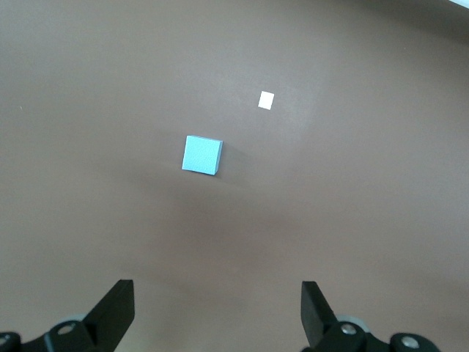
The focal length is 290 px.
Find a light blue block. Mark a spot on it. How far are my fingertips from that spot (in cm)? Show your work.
Where the fingertips would meet: pixel (218, 286), depth ≈ 16.4 cm
Light blue block: pixel (201, 155), depth ≈ 49.9 cm
Ahead = object depth − fingertip depth = 49.9 − 16.4 = 33.5 cm
Right of the fingertips ≈ -5.1 cm
Down from the fingertips ≈ -10.3 cm
Straight-line distance = √(ahead² + right² + down²) = √(33.5² + (-5.1)² + (-10.3)²) = 35.4 cm
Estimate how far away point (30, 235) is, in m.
0.587
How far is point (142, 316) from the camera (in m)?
0.612
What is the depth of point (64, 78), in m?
0.537
